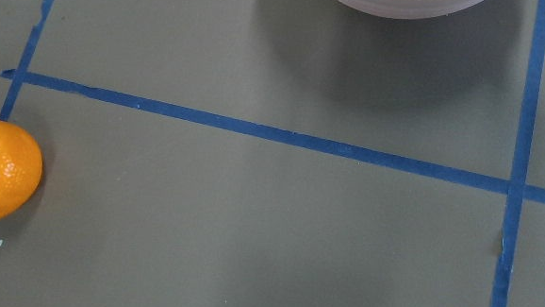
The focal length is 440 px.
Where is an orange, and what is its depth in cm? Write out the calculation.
Location: (14, 157)
Edges: (14, 125), (14, 211)
Size in the image = 211 − 125 = 86 px
Real size ≈ 6.5 cm
Distance from the camera = focal length × real size ÷ size in the image = 440 × 6.5 ÷ 86 = 33.3 cm
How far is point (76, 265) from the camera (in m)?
0.329
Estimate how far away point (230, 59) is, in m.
0.350
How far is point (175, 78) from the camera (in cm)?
35.2
